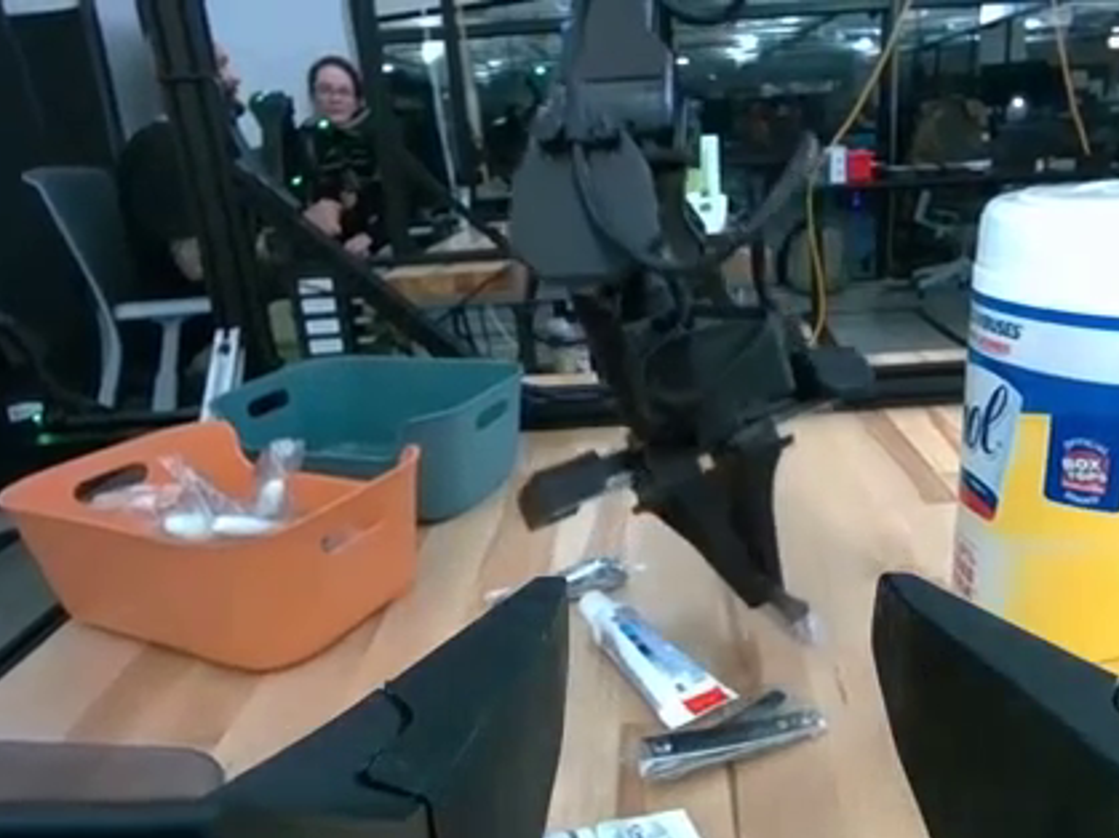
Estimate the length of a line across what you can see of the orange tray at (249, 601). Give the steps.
True size ≈ 20.5 cm
Opposite edges: (12, 517), (414, 569)
Size in pixels = √((414 - 12)² + (569 - 517)²) = 405 px
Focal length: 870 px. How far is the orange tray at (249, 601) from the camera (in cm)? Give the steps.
Distance from the camera = focal length × true size / size in pixels = 870 × 20.5 / 405 = 44.0 cm
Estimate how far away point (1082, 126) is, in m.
3.760
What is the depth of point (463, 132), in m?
3.085
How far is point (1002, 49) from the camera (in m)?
3.808
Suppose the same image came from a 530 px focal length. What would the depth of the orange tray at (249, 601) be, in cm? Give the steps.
Distance from the camera = focal length × true size / size in pixels = 530 × 20.5 / 405 = 26.8 cm
